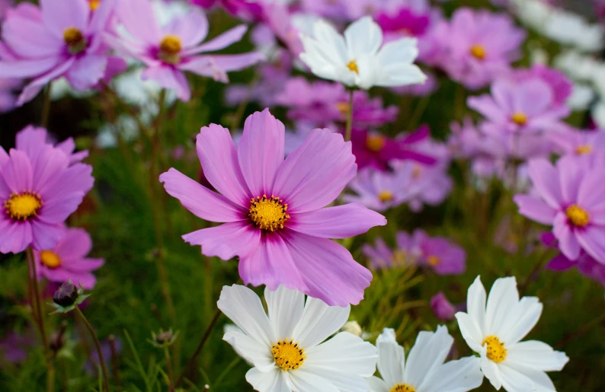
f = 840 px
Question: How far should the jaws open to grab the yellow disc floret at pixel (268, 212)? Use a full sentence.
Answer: The yellow disc floret at pixel (268, 212) has a width of 1.4 cm.

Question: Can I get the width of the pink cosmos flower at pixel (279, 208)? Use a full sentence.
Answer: The span of the pink cosmos flower at pixel (279, 208) from edge to edge is 7.9 cm.

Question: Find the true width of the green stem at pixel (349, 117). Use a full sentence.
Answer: From the image, the width of the green stem at pixel (349, 117) is estimated at 0.2 cm.

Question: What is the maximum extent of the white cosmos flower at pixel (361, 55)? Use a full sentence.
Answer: Based on the photo, the length of the white cosmos flower at pixel (361, 55) is estimated at 5.6 cm.

